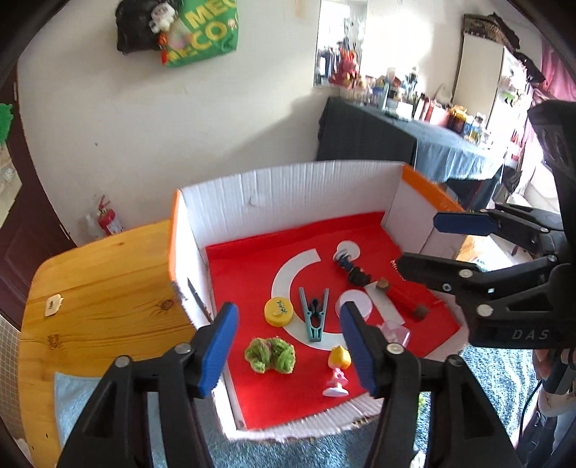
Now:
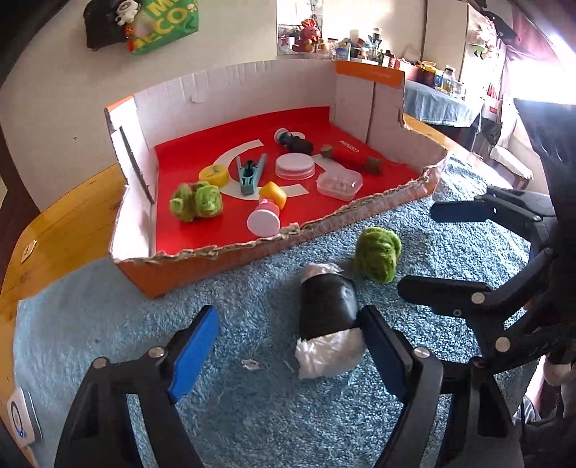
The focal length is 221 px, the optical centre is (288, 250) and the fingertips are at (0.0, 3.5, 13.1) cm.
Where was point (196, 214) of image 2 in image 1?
[273, 369]
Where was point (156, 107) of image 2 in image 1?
[210, 207]
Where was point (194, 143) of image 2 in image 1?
[249, 249]
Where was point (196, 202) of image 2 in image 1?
[278, 367]
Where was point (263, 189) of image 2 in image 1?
[334, 355]
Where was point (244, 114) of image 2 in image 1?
[302, 220]
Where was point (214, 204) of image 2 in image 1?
[292, 365]
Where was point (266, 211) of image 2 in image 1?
[340, 390]
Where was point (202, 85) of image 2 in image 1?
[263, 187]
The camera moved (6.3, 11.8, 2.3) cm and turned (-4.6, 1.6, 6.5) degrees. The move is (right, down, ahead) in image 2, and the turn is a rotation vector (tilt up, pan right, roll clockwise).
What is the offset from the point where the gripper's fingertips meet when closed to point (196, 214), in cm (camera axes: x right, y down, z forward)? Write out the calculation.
In image 1: (273, 369)
Lens distortion: too large to triangulate
Estimated depth ≈ 15.9 cm
Right of the camera ≈ -7.1 cm
Down from the camera ≈ -2.7 cm
From the fingertips = (right, down, depth) − fingertips = (-7.1, -2.7, 15.9) − (0.0, 3.5, 13.1) = (-7.1, -6.2, 2.8) cm
Between the fingers? no
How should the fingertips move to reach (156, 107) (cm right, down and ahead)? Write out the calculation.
In image 1: (210, 207)
Lens distortion: too large to triangulate
Estimated depth ≈ 18.5 cm
Right of the camera ≈ -15.5 cm
Down from the camera ≈ -16.7 cm
From the fingertips = (right, down, depth) − fingertips = (-15.5, -16.7, 18.5) − (0.0, 3.5, 13.1) = (-15.5, -20.2, 5.4) cm
Between the fingers? no
